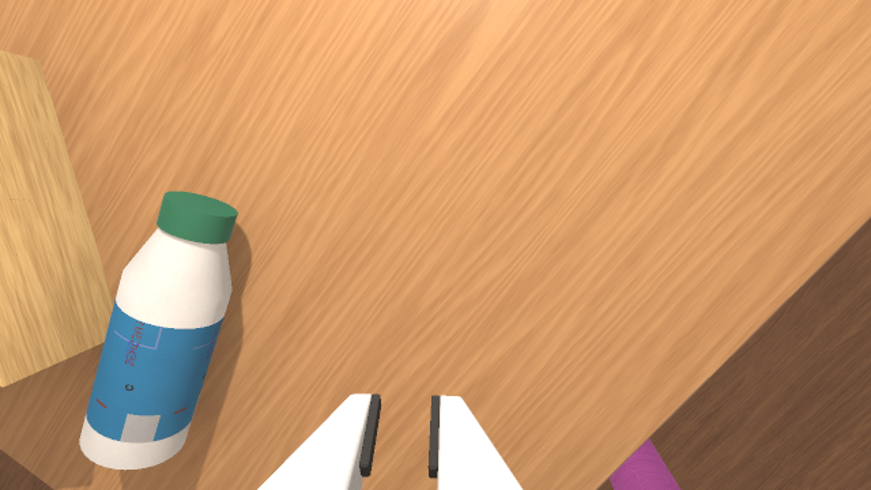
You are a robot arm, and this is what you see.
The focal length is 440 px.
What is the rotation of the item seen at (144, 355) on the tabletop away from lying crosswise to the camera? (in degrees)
68

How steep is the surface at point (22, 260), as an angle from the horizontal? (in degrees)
90

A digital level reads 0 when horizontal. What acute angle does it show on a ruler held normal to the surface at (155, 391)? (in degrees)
52

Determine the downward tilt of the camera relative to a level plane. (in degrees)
79

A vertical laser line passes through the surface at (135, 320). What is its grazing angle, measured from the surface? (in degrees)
88

